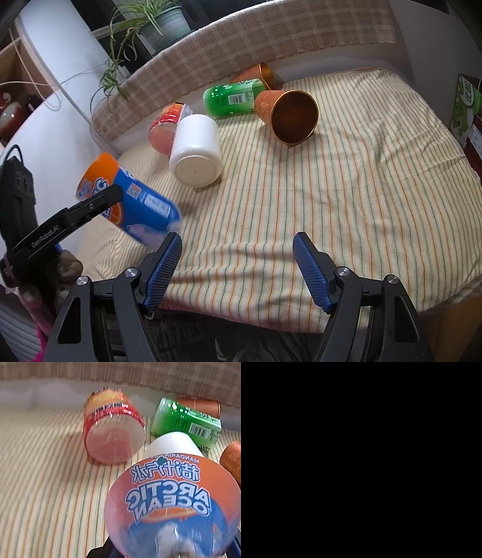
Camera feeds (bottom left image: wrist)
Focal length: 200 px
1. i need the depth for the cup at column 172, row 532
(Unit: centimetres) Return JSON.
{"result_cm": 7.3}
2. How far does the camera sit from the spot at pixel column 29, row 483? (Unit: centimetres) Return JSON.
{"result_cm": 25.4}
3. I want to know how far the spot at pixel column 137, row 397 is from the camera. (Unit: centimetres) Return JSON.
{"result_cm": 40.0}
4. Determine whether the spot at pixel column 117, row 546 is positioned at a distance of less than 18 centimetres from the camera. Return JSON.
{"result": true}
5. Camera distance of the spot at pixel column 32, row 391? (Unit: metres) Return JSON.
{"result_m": 0.392}
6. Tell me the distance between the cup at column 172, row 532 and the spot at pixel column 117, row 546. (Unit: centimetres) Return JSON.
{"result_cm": 2.5}
